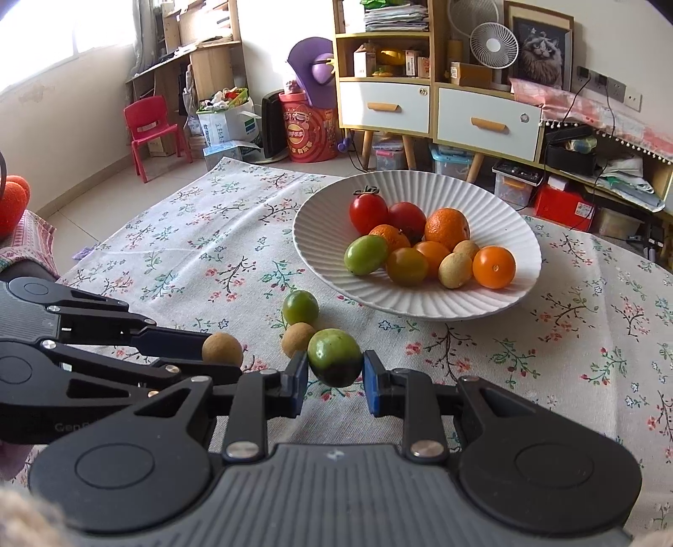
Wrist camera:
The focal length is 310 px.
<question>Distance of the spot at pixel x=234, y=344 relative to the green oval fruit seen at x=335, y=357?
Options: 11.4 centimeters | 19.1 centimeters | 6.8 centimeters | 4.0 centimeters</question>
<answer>6.8 centimeters</answer>
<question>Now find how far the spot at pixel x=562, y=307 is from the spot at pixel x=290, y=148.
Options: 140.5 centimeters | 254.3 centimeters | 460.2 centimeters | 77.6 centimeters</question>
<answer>140.5 centimeters</answer>
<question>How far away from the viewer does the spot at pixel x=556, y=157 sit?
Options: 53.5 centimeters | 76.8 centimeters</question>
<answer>76.8 centimeters</answer>
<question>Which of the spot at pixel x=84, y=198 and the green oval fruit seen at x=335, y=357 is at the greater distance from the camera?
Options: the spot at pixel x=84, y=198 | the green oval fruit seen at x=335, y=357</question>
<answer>the spot at pixel x=84, y=198</answer>
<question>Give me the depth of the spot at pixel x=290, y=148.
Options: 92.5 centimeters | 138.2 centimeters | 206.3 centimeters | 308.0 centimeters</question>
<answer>138.2 centimeters</answer>
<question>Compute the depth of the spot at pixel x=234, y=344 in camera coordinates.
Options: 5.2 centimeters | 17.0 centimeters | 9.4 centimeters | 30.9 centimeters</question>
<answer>17.0 centimeters</answer>
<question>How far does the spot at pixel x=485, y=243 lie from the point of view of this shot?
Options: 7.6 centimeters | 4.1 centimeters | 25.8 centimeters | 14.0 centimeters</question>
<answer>25.8 centimeters</answer>
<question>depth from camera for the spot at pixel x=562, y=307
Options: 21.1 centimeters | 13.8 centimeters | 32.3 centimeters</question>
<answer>21.1 centimeters</answer>
